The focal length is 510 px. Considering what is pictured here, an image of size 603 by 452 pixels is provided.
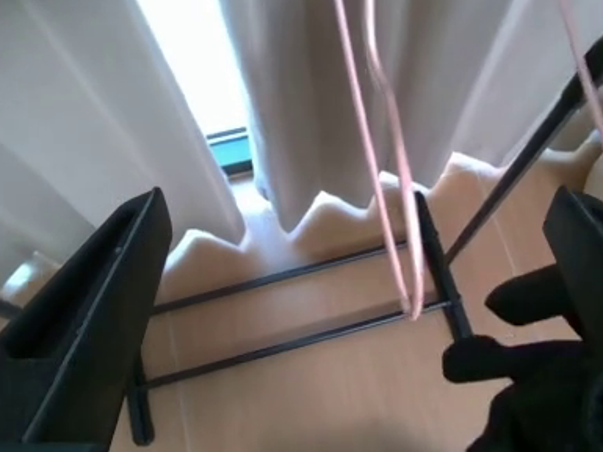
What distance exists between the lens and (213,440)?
1.124 meters

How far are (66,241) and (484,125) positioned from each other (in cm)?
95.4

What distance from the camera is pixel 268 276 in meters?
1.237

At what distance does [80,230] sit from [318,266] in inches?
20.85

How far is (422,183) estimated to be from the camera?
1263mm

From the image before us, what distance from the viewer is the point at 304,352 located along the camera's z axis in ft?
3.871

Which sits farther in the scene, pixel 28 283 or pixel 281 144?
pixel 28 283

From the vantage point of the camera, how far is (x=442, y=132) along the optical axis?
3.325 feet

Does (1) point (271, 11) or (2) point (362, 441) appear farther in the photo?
(2) point (362, 441)

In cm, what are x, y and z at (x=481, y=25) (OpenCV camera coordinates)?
(25.9, -28.9, 72.3)

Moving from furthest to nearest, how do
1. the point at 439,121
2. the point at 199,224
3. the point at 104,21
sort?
the point at 199,224 → the point at 439,121 → the point at 104,21

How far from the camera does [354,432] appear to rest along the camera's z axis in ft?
3.646

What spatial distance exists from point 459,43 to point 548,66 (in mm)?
251

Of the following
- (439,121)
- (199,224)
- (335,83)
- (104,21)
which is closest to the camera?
(104,21)

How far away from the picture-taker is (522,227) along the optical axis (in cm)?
125.1

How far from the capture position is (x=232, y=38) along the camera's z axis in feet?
2.039

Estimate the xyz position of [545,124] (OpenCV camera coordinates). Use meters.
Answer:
(0.290, -0.121, 0.594)

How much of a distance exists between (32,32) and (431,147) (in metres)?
0.763

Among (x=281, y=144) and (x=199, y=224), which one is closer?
(x=281, y=144)

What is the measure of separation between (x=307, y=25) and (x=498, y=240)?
30.90 inches

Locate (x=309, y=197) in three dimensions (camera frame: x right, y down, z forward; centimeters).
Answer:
(2.0, -6.6, 119.0)

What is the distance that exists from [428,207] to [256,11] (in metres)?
0.819

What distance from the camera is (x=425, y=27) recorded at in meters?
0.768
